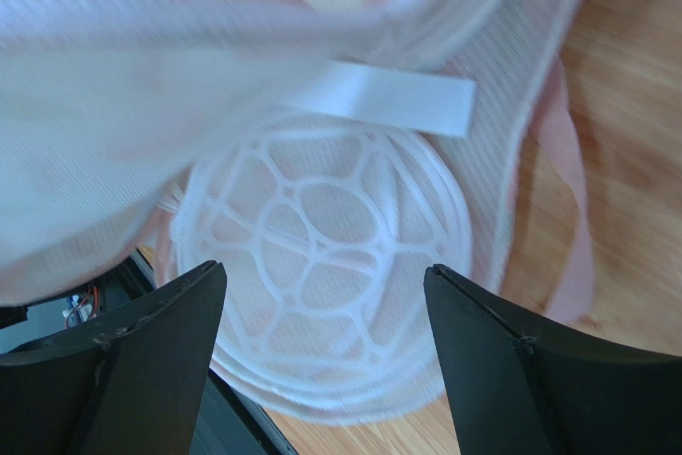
the white dome at pixel (323, 227) forward separation from the gripper tips along the gripper's pointing direction: 5.9 cm.
